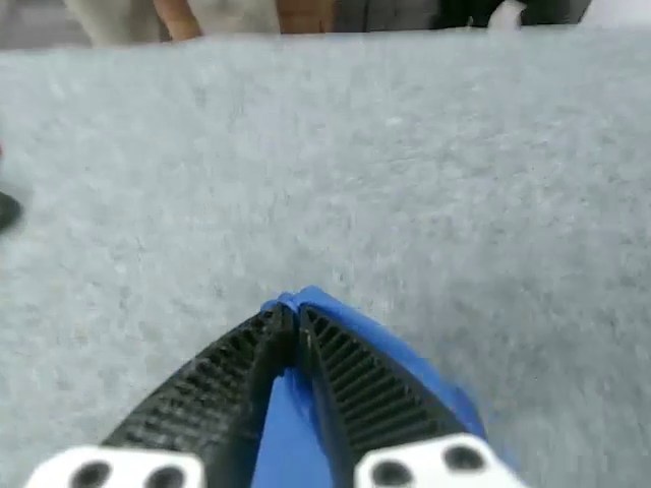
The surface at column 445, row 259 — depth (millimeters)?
335
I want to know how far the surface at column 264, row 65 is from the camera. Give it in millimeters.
435
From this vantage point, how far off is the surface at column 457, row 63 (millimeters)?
397
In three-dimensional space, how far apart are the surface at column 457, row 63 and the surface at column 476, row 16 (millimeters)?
895
